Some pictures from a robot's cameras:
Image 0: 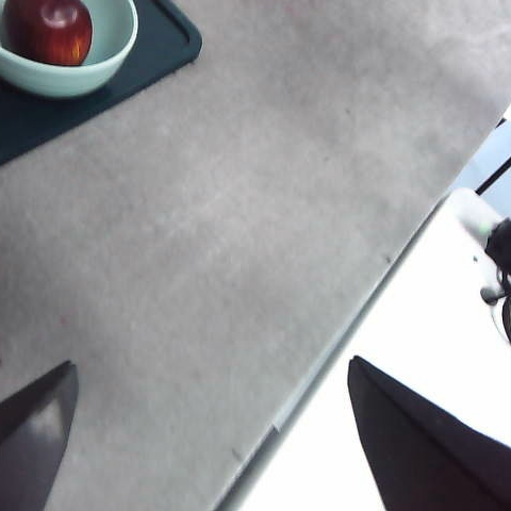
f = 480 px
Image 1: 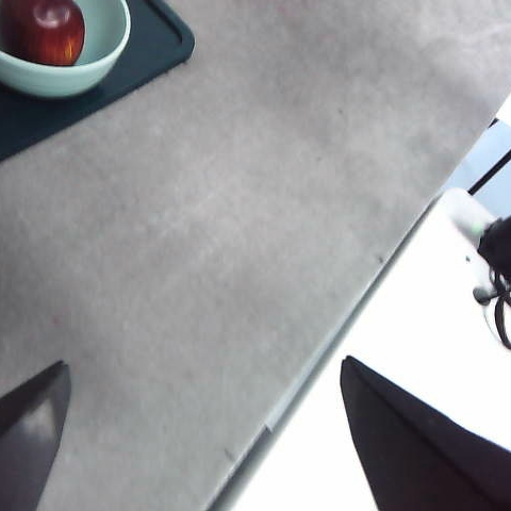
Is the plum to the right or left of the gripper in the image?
left
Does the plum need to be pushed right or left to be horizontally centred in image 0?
right
